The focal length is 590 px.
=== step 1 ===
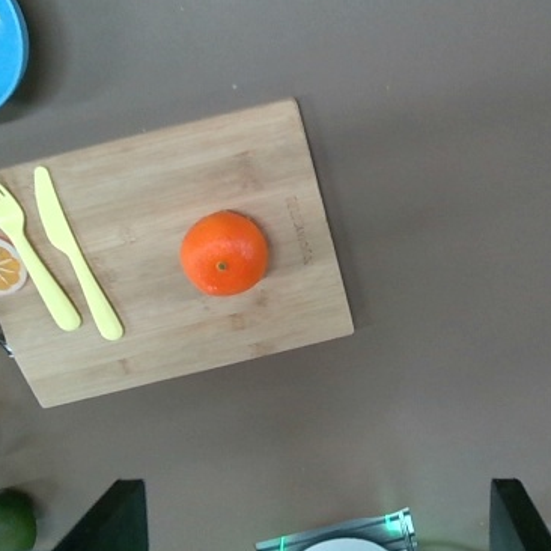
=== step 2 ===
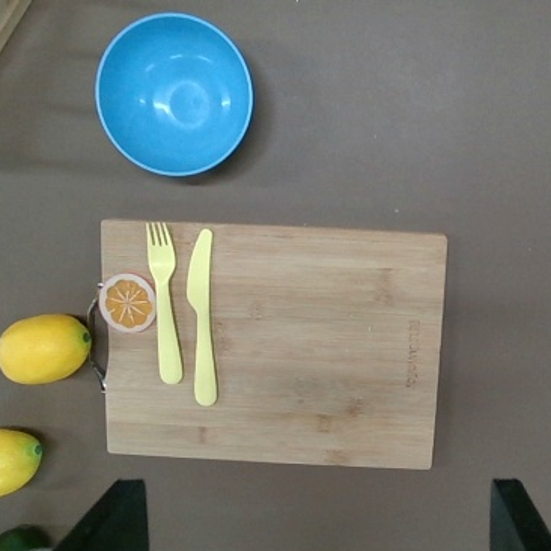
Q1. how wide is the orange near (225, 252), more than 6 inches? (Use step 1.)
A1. No

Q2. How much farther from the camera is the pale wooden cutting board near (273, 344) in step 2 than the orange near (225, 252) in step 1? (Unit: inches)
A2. 3.0 inches

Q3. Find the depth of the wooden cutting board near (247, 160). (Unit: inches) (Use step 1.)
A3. Approx. 20.4 inches

